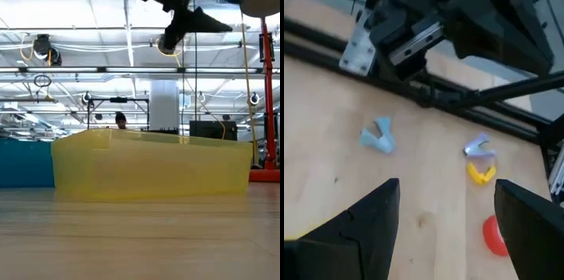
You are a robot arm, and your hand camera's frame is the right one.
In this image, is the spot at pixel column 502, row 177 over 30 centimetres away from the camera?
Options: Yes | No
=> Yes
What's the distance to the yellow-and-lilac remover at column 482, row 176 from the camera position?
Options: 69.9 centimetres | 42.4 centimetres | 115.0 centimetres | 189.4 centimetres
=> 42.4 centimetres
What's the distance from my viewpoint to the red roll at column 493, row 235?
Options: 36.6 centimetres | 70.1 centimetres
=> 36.6 centimetres
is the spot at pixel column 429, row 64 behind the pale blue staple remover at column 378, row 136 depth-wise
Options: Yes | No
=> Yes
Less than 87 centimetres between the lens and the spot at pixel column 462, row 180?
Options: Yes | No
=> Yes
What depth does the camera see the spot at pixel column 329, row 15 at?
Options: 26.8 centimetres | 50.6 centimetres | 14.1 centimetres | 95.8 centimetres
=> 50.6 centimetres
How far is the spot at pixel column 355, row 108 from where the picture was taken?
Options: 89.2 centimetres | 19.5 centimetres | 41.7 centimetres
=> 41.7 centimetres
